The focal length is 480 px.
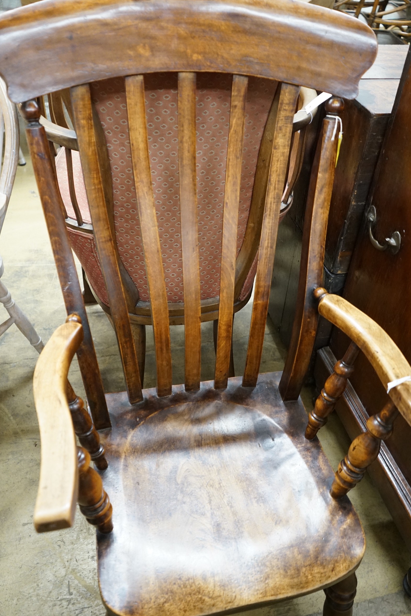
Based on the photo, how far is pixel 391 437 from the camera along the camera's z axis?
110 centimetres

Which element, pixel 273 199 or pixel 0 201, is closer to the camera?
pixel 273 199

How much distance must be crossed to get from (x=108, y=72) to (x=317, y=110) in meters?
0.65

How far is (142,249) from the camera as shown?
101 centimetres

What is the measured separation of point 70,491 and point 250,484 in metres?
0.40

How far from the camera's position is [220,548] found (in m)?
0.71

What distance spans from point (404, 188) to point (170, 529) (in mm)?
748

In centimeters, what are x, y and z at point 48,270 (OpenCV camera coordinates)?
(-65, -16, 202)

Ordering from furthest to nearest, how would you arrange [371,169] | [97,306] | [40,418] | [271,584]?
[97,306]
[371,169]
[271,584]
[40,418]

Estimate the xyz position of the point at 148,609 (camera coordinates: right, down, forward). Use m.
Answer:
(-0.08, 0.40, 0.64)

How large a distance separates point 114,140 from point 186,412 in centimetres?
51

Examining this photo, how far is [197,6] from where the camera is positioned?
645 mm

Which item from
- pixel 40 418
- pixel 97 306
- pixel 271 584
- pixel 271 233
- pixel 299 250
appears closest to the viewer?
pixel 40 418

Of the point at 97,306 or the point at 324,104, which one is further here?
the point at 97,306

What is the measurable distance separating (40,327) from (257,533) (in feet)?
4.11

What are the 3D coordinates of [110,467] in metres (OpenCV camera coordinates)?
(-0.16, 0.27, 0.81)

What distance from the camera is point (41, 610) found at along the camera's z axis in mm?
1069

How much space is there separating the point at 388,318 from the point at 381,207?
240 mm

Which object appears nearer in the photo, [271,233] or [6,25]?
[6,25]

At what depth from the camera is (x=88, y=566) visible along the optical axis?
1.14 m

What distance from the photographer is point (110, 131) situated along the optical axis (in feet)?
2.70

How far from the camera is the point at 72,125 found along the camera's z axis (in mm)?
1660

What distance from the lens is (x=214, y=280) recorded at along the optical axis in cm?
114
